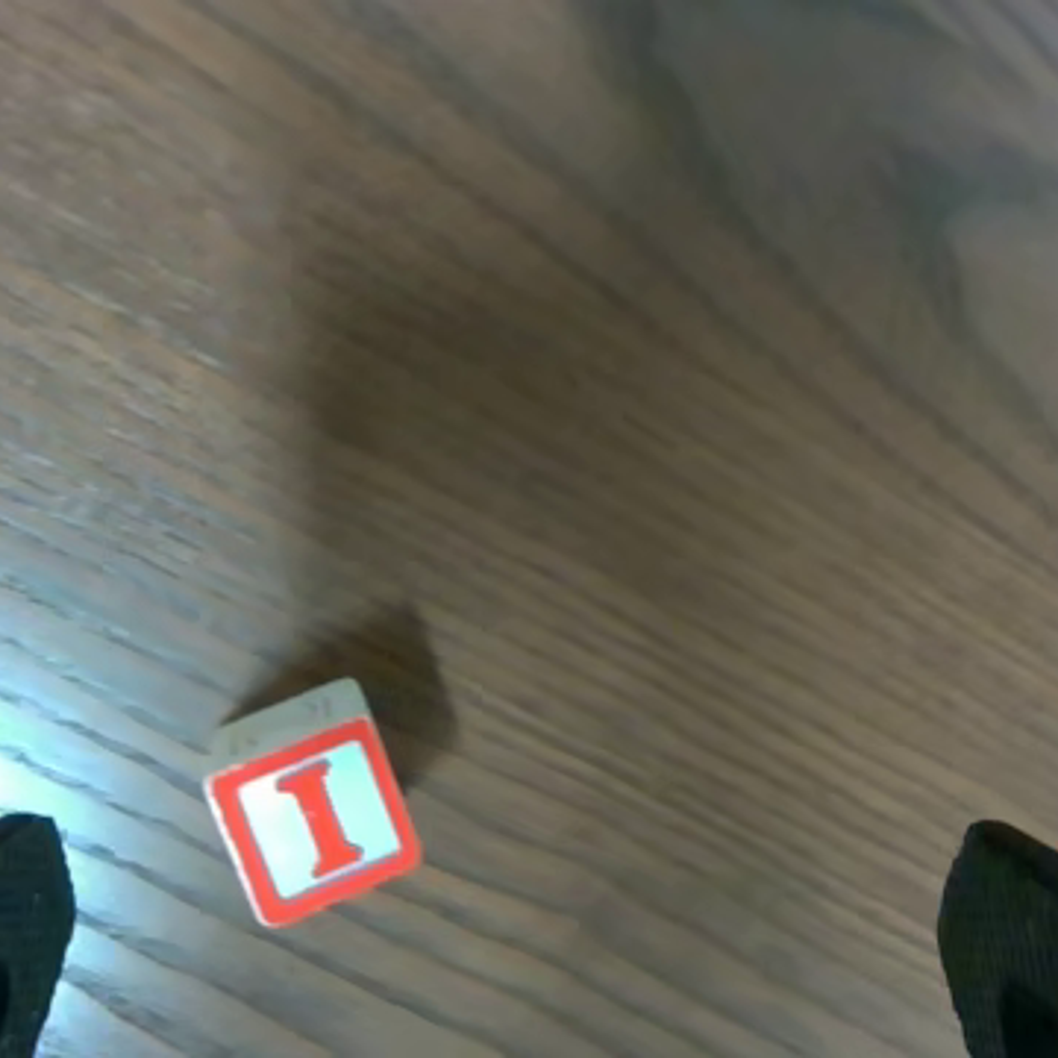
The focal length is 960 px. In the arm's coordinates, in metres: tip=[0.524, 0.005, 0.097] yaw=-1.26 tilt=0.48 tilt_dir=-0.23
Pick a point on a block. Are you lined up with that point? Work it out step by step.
Block: at (304, 794)
Where the gripper would land: (365, 676)
Gap right in the picture ≈ -0.013 m
Gap up in the picture ≈ -0.016 m
Picture right, in the arm's axes = (cos(yaw), sin(yaw)) = (cos(-1.26), sin(-1.26)) = (0.306, -0.952)
Picture up, in the arm's axes = (-sin(yaw), cos(yaw)) = (0.952, 0.306)
Move = gap right · picture right + gap up · picture up = -0.013 · (0.306, -0.952) + (-0.016) · (0.952, 0.306) = (-0.019, 0.007) m
New position = tip + move = (0.524, 0.005) + (-0.019, 0.007) = (0.505, 0.012) m
Distance to move = √((-0.019)² + 0.007²) = 0.02025 m
Lined up (within 0.02 m)? 0.02025 ≥ 0.02, so no
